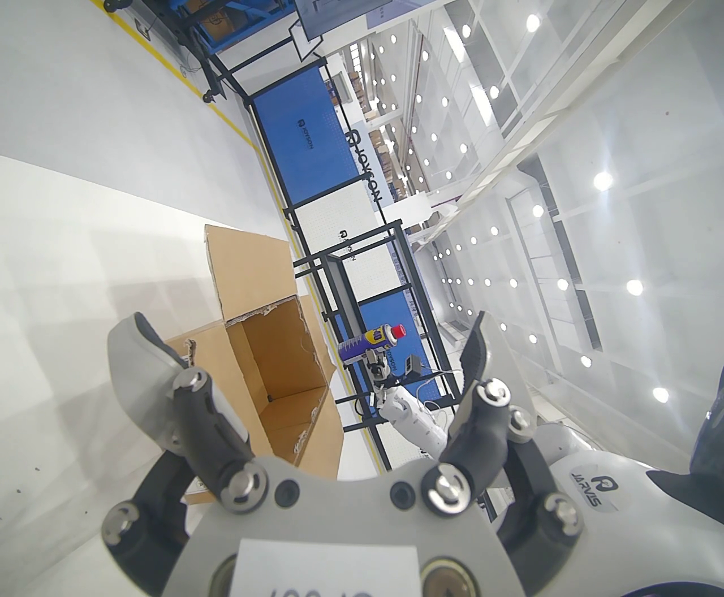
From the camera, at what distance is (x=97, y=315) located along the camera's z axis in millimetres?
332

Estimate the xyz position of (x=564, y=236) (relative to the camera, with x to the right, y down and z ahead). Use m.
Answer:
(3.668, -1.127, 4.383)

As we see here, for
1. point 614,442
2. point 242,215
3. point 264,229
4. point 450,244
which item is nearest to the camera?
point 242,215

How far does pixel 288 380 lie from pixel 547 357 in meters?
6.456

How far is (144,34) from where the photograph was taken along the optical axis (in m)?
1.689

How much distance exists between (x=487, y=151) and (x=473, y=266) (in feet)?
8.270

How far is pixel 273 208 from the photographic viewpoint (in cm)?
304.2

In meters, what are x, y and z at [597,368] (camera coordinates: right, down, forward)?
(4.391, 1.139, 4.489)

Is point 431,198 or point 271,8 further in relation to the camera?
point 431,198

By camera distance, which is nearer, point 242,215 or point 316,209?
point 242,215

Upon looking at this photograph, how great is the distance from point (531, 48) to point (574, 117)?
1.179 meters

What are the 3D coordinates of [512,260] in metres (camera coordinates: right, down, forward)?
(3.362, -0.864, 5.378)

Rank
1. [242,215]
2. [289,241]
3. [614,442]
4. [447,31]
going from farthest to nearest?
[614,442], [447,31], [289,241], [242,215]

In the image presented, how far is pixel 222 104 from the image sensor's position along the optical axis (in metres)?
2.645

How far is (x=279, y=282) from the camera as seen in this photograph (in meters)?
0.527

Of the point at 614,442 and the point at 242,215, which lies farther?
the point at 614,442

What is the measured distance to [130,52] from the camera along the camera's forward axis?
1.491 meters

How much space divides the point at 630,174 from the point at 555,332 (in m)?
2.847

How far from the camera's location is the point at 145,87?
1553 mm

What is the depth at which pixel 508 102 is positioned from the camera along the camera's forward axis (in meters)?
3.982

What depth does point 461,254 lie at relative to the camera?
245.63 inches

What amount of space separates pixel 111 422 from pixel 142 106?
6.519 ft

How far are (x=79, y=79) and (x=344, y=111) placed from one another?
8.909ft
